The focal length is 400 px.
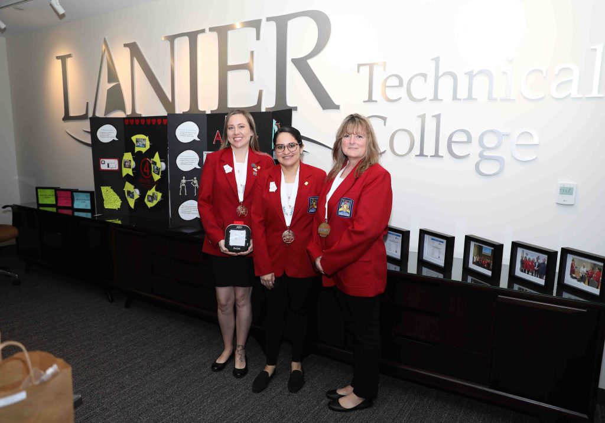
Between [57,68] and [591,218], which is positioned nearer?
[591,218]

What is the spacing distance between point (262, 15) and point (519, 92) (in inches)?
77.6

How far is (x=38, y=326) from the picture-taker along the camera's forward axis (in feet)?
10.5

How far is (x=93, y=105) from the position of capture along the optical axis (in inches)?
177

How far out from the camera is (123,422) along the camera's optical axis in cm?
211

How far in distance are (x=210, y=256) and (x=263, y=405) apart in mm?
1007

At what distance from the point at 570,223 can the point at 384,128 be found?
4.13 feet

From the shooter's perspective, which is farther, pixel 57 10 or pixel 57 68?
pixel 57 68

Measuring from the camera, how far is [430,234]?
8.10 feet

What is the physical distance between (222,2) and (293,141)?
1927 millimetres

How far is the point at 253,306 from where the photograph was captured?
2.95 meters

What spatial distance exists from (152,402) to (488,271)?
2002 millimetres

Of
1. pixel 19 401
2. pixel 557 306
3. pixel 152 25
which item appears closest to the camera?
pixel 19 401

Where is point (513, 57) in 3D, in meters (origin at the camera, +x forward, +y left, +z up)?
(2.34, -1.22, 0.89)

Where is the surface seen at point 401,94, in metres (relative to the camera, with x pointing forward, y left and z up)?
(2.70, -0.66, 0.79)

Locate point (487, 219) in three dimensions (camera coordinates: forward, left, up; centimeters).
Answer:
(253, -116, -5)

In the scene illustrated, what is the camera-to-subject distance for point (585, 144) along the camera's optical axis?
2.22 meters

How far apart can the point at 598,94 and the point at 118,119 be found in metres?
3.60

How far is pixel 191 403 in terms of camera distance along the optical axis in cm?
226

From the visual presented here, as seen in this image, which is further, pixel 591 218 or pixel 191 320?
pixel 191 320

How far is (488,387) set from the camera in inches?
84.9

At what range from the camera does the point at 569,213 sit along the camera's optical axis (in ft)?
7.57

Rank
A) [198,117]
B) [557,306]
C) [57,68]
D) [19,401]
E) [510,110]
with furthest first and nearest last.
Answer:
1. [57,68]
2. [198,117]
3. [510,110]
4. [557,306]
5. [19,401]
